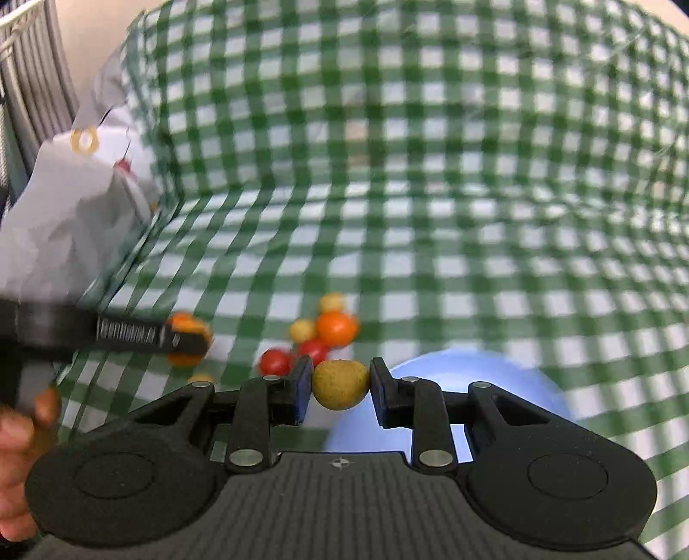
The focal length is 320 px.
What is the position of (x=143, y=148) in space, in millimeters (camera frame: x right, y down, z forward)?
(-343, -243, 443)

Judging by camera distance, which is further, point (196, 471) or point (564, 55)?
point (564, 55)

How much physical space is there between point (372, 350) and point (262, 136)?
0.386 meters

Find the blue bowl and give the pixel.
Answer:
(474, 374)

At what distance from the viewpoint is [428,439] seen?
0.065 meters

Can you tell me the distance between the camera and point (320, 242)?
1.336 feet

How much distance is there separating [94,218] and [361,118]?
43.2cm

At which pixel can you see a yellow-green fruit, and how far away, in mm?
[340,384], 123 mm

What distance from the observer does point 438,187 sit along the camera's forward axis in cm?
46.0

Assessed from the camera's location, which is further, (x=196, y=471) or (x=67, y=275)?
(x=67, y=275)

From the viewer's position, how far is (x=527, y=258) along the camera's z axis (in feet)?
1.130

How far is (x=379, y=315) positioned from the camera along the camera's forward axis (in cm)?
32.1

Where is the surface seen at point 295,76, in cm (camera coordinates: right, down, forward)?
(-7.0, -31.9, 40.5)

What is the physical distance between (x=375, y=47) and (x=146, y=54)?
0.413 m

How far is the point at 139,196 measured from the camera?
44.7 centimetres

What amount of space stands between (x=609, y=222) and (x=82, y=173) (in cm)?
80.1

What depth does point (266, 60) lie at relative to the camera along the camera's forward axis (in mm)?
396

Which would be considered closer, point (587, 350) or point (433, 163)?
point (587, 350)

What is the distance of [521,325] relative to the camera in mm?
287
